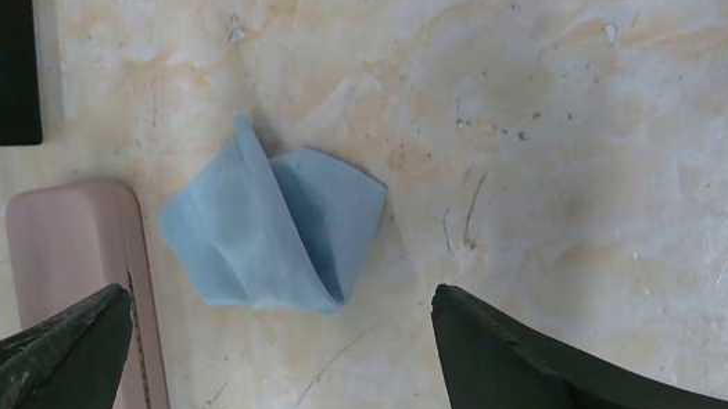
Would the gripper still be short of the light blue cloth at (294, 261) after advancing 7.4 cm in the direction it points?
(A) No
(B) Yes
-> (A)
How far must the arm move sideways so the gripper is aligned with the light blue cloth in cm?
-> right by 0.2 cm
